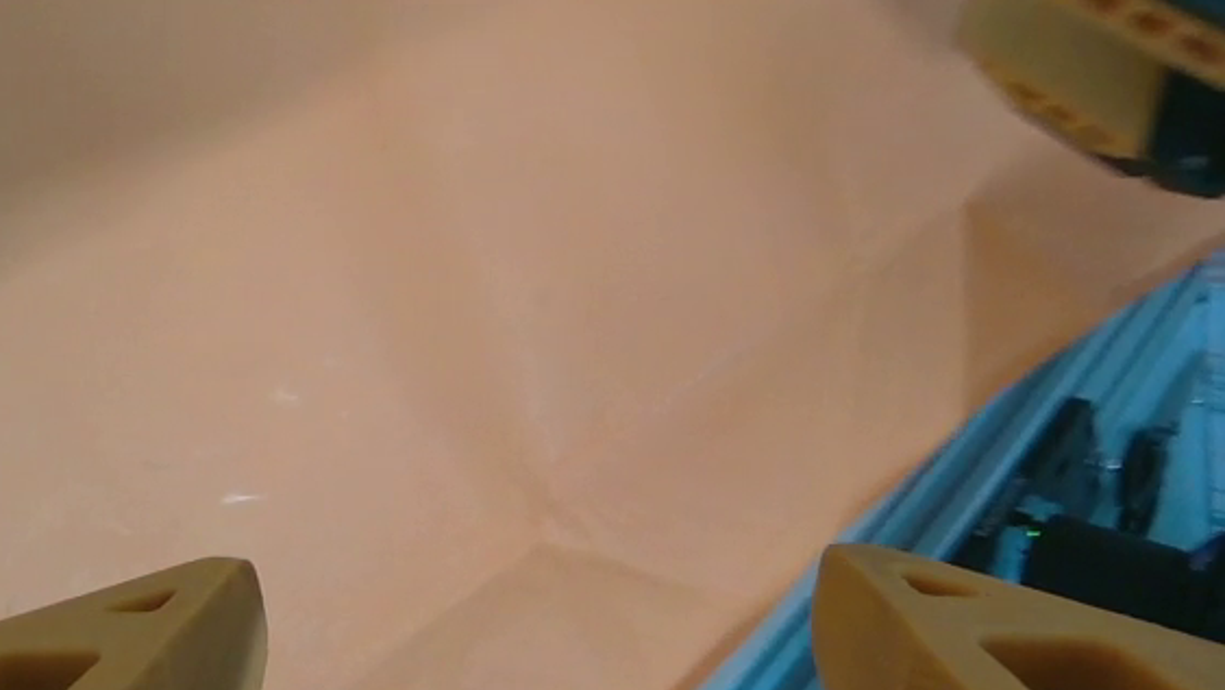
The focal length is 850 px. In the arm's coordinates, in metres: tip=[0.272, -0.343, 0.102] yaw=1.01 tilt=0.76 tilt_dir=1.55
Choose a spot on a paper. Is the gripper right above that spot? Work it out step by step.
Paper: pixel (458, 194)
Going straight down, the gripper lands at: (238, 422)
Gap right in the picture ≈ 0.051 m
Gap up in the picture ≈ 0.044 m
Picture right, in the arm's axes = (cos(yaw), sin(yaw)) = (cos(1.01), sin(1.01)) = (0.532, 0.847)
Picture up, in the arm's axes = (-sin(yaw), cos(yaw)) = (-0.847, 0.532)
Move = gap right × picture right + gap up × picture up = 0.051 × (0.532, 0.847) + 0.044 × (-0.847, 0.532) = (-0.010, 0.067) m
New position = tip + move = (0.272, -0.343) + (-0.010, 0.067) = (0.262, -0.276) m
Length of the move = √((-0.010)² + 0.067²) = 0.068 m
Lined up (within 0.02 m)? 0.068 ≥ 0.02, so no
